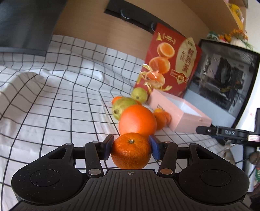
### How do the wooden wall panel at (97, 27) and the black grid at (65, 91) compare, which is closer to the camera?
The black grid, it seems.

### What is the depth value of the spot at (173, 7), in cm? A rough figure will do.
It's roughly 44 cm from the lens.

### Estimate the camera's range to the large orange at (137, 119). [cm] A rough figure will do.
Maybe 20 cm.

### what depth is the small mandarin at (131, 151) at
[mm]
Depth: 113 mm.

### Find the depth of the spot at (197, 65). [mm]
Roughly 564 mm.

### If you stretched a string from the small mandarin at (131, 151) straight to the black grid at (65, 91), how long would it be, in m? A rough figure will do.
0.30 m

